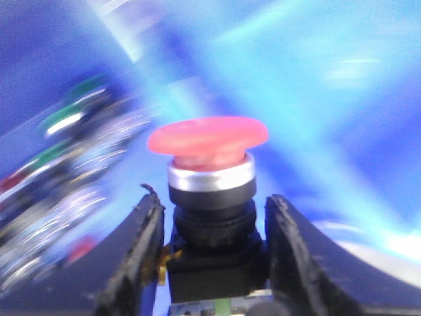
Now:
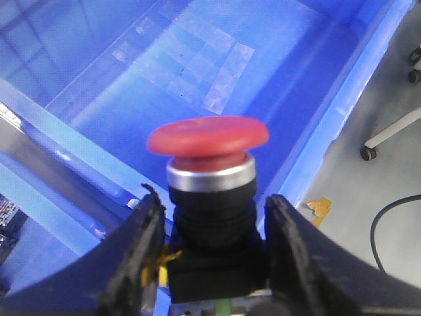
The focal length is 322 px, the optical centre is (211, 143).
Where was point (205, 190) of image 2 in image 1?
moved
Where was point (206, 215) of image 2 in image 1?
moved
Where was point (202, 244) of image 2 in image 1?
moved
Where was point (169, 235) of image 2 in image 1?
on the gripper
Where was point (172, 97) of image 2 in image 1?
[293, 58]
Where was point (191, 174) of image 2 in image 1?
moved
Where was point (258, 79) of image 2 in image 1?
[391, 62]
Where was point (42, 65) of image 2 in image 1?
out of view
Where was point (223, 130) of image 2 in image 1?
moved
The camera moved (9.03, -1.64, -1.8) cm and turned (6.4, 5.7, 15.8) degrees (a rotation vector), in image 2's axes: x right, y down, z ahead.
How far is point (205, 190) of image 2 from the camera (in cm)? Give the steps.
In image 1: it moved, so can't triangulate
Depth by eye: about 8.8 cm
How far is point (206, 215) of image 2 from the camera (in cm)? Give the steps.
In image 1: it moved, so can't triangulate
Depth by eye: about 9.0 cm
